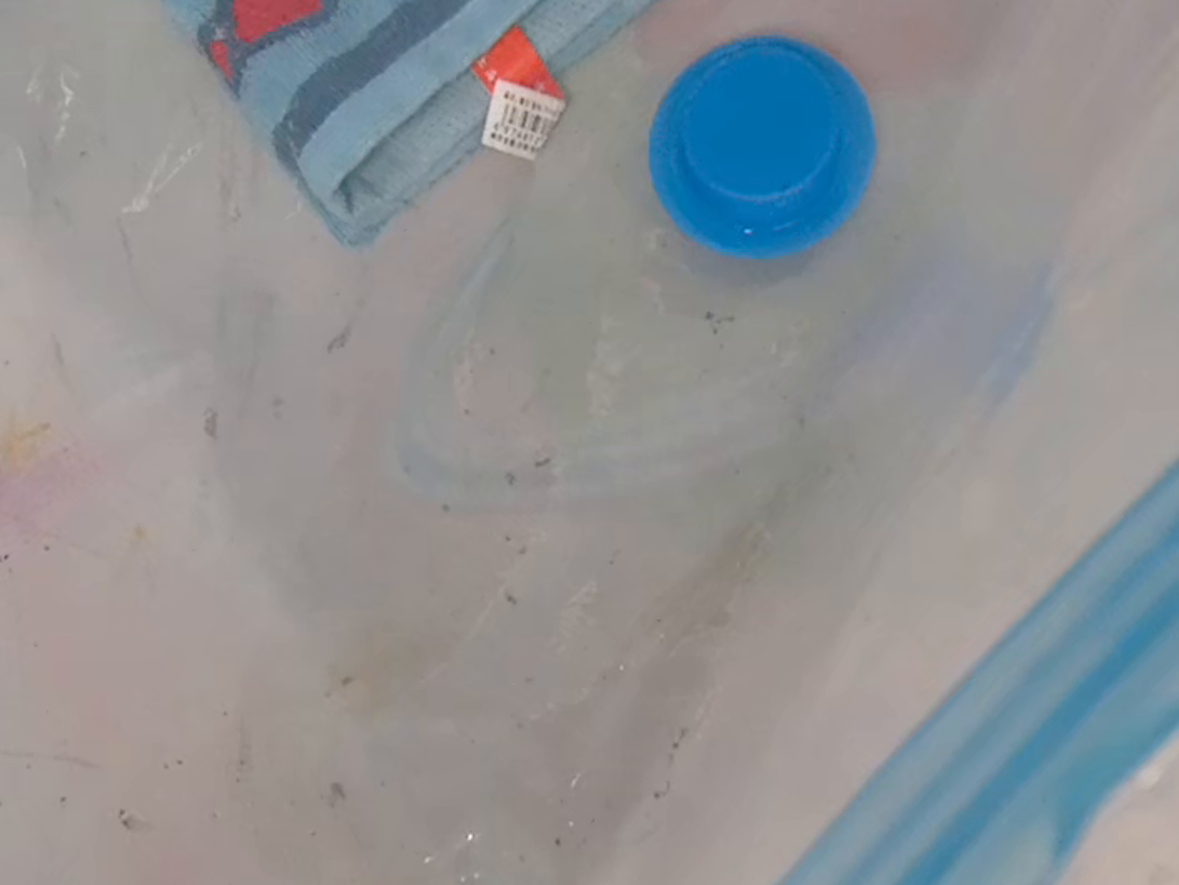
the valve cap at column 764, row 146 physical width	52 millimetres
